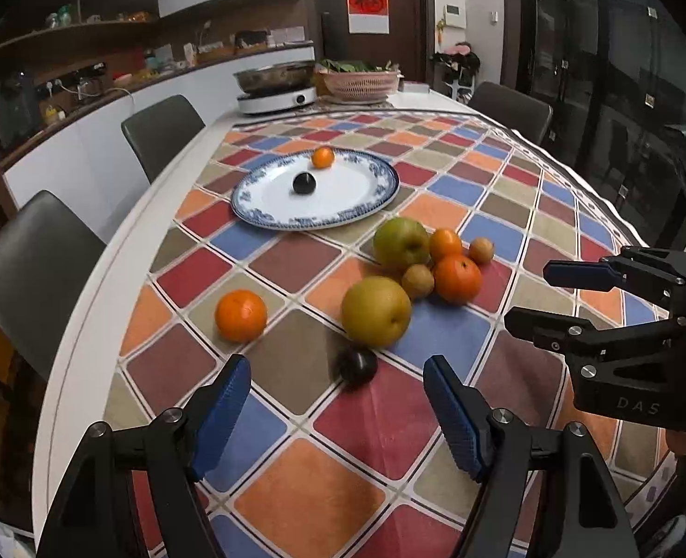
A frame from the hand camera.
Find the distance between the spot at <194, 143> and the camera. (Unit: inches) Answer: About 23.9 inches.
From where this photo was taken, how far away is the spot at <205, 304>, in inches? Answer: About 9.2 inches.
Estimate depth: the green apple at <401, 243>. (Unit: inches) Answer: About 8.8 inches.
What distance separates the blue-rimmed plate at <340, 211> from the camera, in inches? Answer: About 12.2 inches.
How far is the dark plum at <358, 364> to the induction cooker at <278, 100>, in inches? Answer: About 30.0 inches.
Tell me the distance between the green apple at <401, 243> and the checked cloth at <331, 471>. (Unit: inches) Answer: About 6.8 inches.
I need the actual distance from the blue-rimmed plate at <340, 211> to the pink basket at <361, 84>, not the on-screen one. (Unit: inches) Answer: About 22.7 inches.
